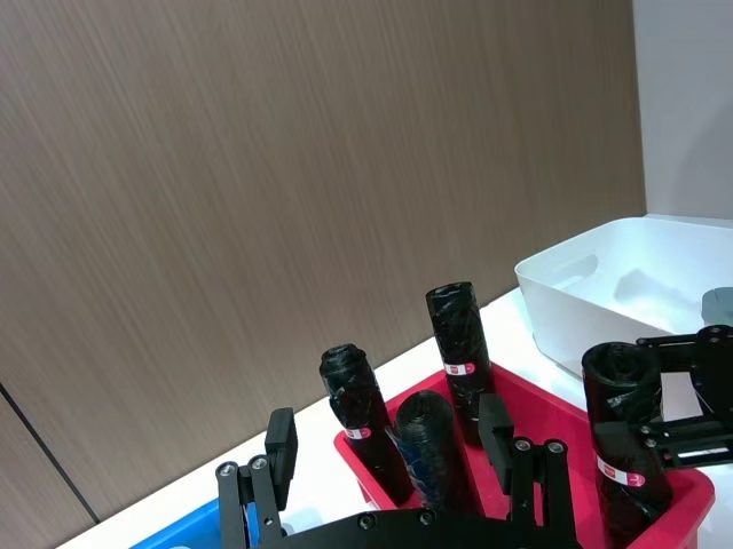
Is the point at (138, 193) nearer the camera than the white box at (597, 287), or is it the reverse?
the point at (138, 193)
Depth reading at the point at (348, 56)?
54.9 cm
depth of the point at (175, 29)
46.5 cm
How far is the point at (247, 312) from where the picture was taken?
54.5 cm
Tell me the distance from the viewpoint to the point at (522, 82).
67.1 cm
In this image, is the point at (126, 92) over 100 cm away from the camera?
no
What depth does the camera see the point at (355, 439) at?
38.4 cm
